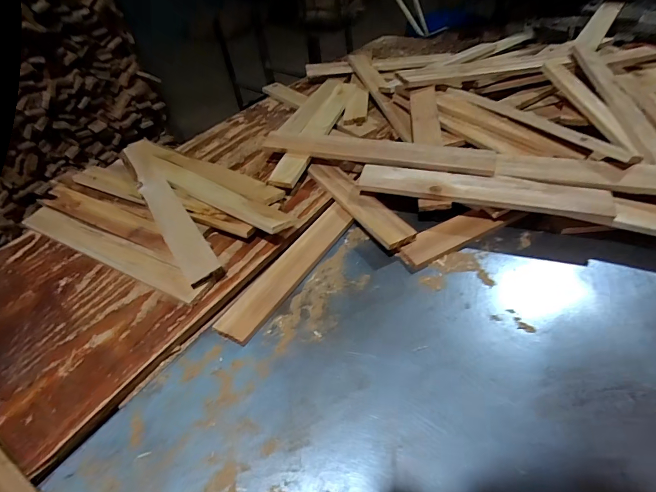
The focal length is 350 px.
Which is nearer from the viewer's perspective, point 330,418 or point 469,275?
point 330,418

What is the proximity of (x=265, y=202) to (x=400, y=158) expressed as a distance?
27.5 centimetres

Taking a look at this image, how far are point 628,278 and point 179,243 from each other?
733mm

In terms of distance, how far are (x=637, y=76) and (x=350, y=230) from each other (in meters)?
0.765

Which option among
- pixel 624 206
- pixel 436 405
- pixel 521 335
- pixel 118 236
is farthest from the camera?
pixel 118 236

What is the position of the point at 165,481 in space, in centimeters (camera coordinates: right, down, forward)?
(-19.1, 27.6, 40.9)

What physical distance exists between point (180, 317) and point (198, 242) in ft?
0.446

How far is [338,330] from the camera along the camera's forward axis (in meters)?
0.525

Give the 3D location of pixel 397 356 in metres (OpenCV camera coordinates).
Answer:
(0.098, 0.157, 0.495)

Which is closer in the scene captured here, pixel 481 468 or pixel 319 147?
pixel 481 468

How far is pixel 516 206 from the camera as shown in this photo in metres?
0.582

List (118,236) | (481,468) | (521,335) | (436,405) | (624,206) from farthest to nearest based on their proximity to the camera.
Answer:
(118,236) > (624,206) > (521,335) > (436,405) > (481,468)

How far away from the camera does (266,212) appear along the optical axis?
0.630 m

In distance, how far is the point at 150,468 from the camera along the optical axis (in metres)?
0.419

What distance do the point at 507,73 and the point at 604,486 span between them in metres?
0.777

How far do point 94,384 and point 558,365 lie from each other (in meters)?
0.631

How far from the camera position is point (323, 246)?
636 millimetres

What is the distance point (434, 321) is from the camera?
527 millimetres

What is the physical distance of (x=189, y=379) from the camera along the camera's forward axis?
48.9cm

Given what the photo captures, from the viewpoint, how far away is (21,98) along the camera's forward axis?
50.06 inches

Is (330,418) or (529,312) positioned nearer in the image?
(330,418)

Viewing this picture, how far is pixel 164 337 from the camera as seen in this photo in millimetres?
525

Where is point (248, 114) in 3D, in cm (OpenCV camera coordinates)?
(-24.0, -39.7, 105.1)
